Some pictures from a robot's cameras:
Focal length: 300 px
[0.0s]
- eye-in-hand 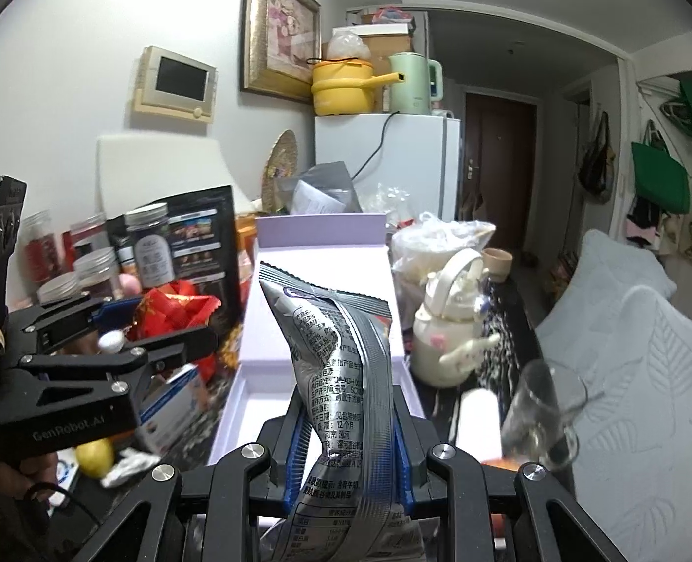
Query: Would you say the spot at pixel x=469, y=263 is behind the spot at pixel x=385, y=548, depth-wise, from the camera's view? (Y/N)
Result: Y.
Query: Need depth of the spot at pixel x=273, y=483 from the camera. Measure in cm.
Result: 6.4
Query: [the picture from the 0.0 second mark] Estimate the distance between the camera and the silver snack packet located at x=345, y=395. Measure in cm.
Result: 8.6
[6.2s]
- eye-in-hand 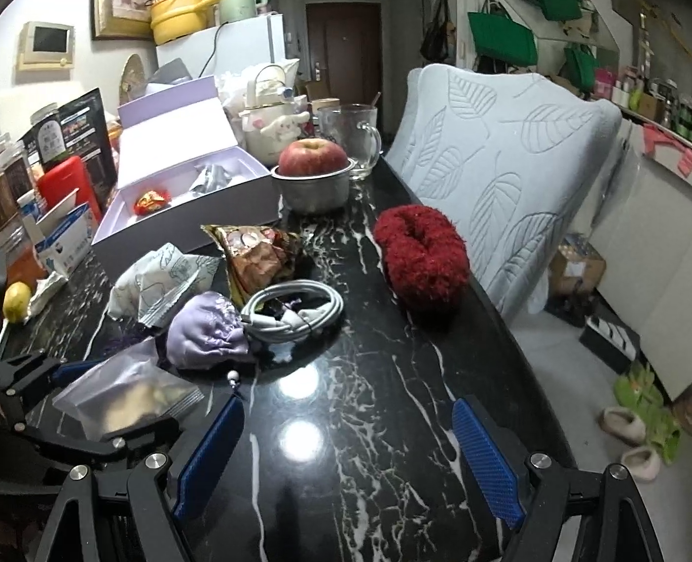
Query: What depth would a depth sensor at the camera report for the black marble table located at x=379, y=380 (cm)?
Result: 18.0
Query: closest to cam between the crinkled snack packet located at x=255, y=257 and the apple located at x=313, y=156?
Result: crinkled snack packet
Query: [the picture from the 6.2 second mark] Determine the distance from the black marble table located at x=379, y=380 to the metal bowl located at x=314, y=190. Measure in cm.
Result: 21.3
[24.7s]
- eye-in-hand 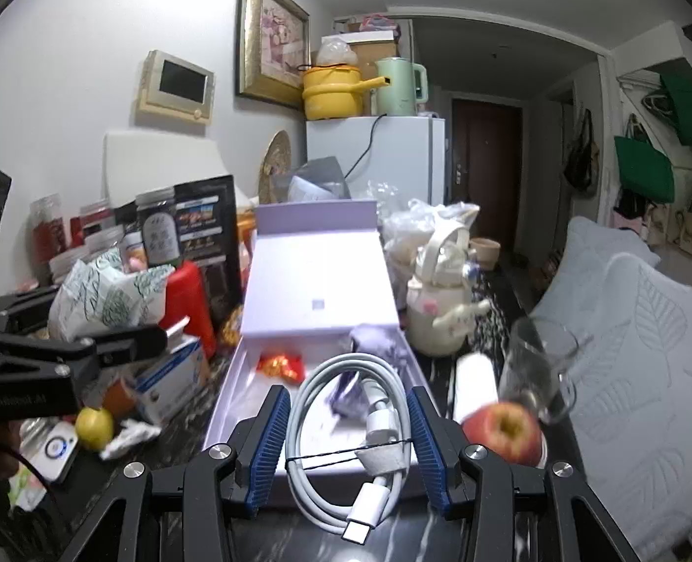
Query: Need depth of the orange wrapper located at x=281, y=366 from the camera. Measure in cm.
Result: 37.8
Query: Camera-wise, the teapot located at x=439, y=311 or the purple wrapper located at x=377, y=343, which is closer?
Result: purple wrapper
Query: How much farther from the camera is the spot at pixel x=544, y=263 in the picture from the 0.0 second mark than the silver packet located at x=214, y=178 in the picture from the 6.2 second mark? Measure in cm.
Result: 247.0
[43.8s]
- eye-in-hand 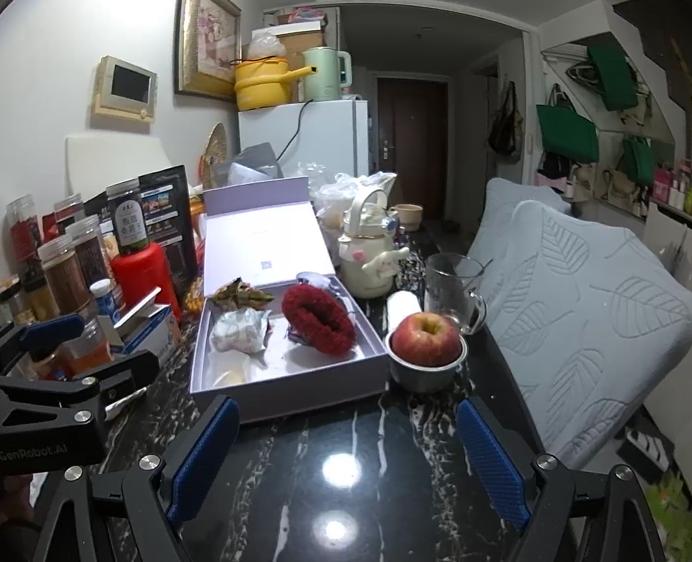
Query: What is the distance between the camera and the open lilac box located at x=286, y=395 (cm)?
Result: 30.4
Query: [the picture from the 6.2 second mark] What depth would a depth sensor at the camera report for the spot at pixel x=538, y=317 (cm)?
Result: 117.4
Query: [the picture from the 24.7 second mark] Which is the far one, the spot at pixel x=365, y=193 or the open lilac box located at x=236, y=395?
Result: spot at pixel x=365, y=193
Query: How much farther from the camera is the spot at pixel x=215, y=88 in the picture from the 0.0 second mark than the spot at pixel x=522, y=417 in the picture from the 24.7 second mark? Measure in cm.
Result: 37.7
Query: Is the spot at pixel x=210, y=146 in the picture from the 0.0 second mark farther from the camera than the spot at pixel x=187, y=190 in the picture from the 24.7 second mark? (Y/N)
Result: Y.
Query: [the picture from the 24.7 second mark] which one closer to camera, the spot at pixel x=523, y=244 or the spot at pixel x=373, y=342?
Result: spot at pixel x=373, y=342
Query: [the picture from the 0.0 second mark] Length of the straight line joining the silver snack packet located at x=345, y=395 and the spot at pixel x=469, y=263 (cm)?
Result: 30.5
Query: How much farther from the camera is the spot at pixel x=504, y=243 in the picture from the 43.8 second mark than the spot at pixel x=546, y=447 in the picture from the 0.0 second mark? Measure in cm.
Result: 58.5
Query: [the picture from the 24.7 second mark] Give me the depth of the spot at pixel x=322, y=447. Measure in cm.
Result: 28.6
